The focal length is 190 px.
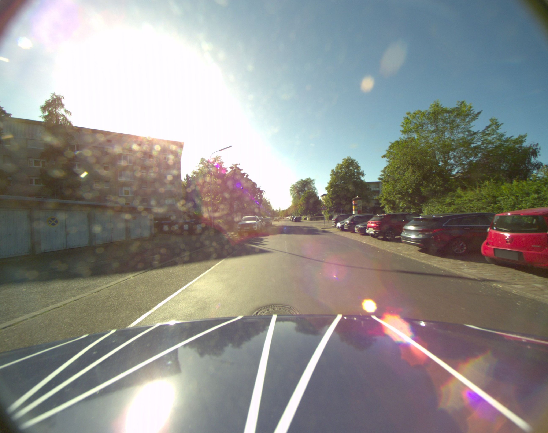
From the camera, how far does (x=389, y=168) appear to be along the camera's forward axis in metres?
22.0

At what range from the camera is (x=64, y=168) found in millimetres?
25507

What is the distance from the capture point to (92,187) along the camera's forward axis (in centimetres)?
3064

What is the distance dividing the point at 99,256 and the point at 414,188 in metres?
21.8

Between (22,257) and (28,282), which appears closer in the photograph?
(28,282)

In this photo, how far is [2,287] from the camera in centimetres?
522

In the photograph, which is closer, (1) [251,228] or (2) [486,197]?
(2) [486,197]

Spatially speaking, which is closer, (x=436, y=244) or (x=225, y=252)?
(x=436, y=244)

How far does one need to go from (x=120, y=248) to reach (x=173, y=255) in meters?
5.47

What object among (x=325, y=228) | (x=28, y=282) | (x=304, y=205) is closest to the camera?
(x=28, y=282)

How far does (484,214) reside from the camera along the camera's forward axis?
11.0 meters

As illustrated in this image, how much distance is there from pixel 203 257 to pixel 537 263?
32.8ft

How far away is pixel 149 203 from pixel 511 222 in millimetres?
40935

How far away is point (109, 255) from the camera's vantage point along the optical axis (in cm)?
994

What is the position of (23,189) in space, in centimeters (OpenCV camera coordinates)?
(-3549, -406, 2713)

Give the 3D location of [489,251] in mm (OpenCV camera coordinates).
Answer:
(5815, 898, 5225)

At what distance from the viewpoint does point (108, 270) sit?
269 inches

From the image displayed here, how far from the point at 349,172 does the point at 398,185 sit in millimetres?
35872

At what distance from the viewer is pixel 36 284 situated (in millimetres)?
5420

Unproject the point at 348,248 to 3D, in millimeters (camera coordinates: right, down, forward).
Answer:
(3779, 1553, 9902)

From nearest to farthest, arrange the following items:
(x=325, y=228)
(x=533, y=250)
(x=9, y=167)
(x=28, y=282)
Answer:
(x=533, y=250)
(x=28, y=282)
(x=325, y=228)
(x=9, y=167)

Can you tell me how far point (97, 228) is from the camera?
42.5 ft

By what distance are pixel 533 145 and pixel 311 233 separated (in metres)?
74.7
